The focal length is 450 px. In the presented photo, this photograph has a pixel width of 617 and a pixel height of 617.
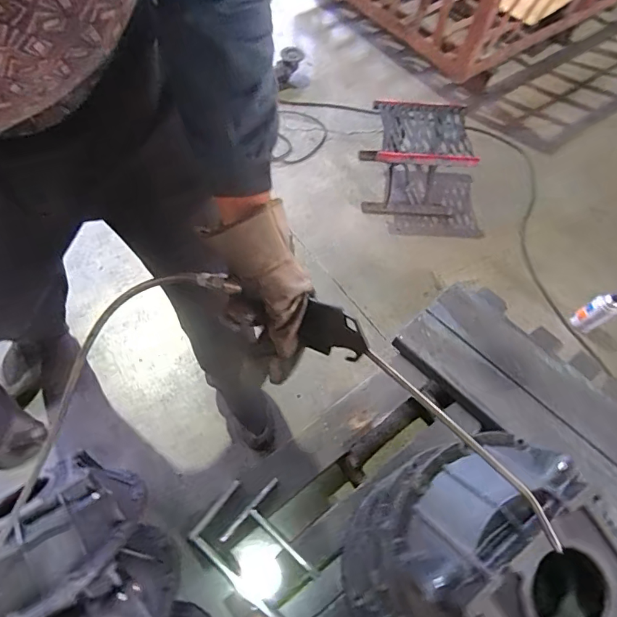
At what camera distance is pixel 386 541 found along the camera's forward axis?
0.710 meters

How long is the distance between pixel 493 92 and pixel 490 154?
0.987ft

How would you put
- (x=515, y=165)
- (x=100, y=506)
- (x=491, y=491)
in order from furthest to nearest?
(x=515, y=165) → (x=100, y=506) → (x=491, y=491)

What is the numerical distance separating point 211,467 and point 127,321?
0.475 m

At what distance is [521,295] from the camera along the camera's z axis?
1.372 meters

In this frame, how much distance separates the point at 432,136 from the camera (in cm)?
140.5

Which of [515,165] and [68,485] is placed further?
[515,165]

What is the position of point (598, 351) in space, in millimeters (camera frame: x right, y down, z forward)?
(818, 129, 1359)

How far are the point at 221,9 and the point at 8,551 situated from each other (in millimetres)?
842

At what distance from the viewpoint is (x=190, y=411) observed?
114.3cm

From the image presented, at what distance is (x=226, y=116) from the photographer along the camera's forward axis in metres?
0.419

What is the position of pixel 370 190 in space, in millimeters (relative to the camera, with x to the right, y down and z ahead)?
(203, -406, 1587)

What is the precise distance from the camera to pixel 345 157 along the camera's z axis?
164.0cm

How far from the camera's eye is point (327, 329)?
50.5 cm

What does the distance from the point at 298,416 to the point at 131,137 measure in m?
0.815

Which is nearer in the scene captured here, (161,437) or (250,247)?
(250,247)

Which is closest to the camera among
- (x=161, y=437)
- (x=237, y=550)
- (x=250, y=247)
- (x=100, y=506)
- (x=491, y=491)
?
(x=250, y=247)

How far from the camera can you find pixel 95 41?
10.05 inches

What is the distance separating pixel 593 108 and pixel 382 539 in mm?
1784

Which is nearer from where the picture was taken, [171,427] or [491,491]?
[491,491]

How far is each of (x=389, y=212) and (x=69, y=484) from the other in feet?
3.940

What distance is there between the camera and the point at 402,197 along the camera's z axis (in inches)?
60.28

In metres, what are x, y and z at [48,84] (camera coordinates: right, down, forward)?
(-0.162, -0.138, 0.266)
